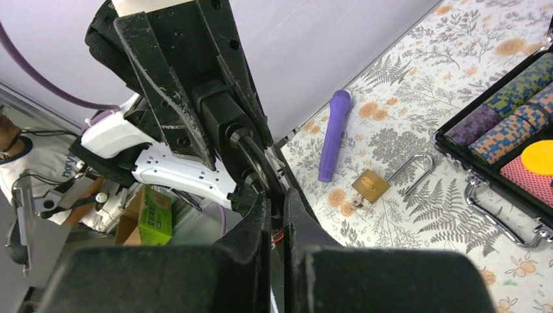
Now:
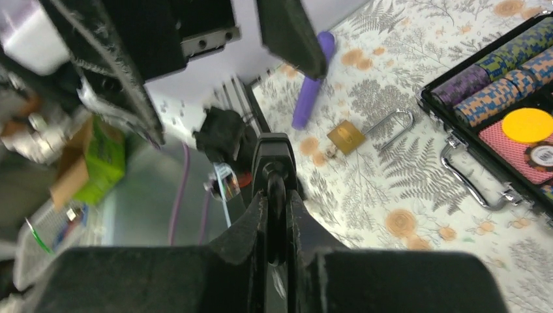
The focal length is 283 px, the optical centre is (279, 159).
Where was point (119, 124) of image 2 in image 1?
[165, 191]
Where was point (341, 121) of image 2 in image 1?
[364, 170]
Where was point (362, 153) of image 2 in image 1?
[388, 199]
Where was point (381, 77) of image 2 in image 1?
[397, 125]
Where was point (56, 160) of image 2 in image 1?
[114, 227]
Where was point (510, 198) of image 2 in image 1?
[543, 234]
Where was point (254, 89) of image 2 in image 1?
[282, 148]
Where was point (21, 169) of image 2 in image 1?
[85, 238]
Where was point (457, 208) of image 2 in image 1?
[491, 248]
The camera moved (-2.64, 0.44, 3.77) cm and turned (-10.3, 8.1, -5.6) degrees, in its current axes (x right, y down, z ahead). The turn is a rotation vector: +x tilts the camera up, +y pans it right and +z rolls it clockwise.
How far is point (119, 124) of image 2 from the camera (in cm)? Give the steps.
Match in image 1: (165, 191)
Lens distortion: small
With the camera's turn undone = (165, 191) rotated by (10.3, -8.1, 5.6) degrees = (115, 126)
Parallax in x = 115 - 119 = -4 px, too small to triangulate
Depth ~ 91.9 cm
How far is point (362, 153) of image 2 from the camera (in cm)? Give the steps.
Match in image 1: (388, 199)
Lens distortion: small
With the camera's turn undone = (388, 199) rotated by (10.3, -8.1, 5.6) degrees = (341, 155)
Parallax in x = 341 - 362 = -21 px
Pixels from centre = 341 - 279 = 62 px
Depth = (focal length * move right - pixels from centre * move ahead) / parallax = (283 * (-2.64) - 62 * 3.77) / (-21) = (-747.12 - 233.74) / (-21) = -980.86 / (-21) = 46.7 cm
